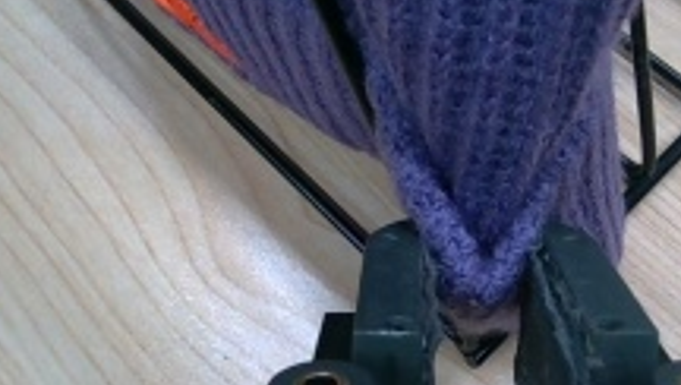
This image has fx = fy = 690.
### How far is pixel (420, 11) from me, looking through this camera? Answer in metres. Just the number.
0.070

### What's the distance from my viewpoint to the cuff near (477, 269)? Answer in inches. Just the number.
3.4

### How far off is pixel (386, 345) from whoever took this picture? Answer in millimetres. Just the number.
72

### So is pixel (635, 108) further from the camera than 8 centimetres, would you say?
Yes.

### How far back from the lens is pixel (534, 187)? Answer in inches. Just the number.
3.3

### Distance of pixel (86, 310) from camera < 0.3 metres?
Yes.

